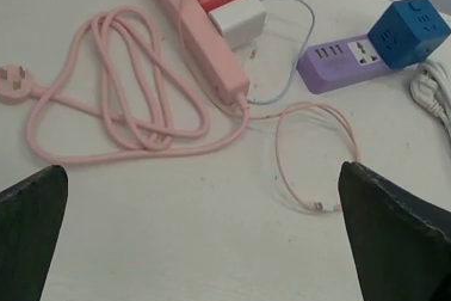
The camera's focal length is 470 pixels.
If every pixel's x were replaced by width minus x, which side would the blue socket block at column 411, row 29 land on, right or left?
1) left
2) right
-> 1) left
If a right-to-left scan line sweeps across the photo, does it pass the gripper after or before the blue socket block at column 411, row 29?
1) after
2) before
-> 1) after
